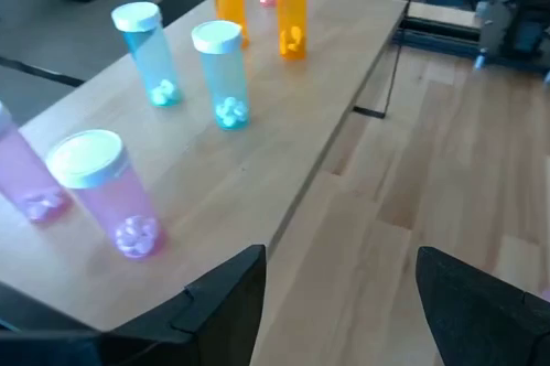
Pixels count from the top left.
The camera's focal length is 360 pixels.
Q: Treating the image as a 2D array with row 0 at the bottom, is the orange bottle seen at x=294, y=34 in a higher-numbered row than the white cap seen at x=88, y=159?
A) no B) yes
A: B
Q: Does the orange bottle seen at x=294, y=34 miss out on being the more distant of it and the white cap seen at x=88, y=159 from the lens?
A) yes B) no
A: B
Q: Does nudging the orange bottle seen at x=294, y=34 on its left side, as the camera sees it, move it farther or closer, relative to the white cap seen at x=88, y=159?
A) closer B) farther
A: B
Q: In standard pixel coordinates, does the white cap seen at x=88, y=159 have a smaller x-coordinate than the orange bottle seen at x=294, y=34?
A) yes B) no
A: A
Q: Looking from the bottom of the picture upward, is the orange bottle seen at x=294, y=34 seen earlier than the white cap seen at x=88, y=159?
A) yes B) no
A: B
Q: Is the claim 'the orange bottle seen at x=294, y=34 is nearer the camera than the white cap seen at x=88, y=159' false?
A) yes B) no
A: A
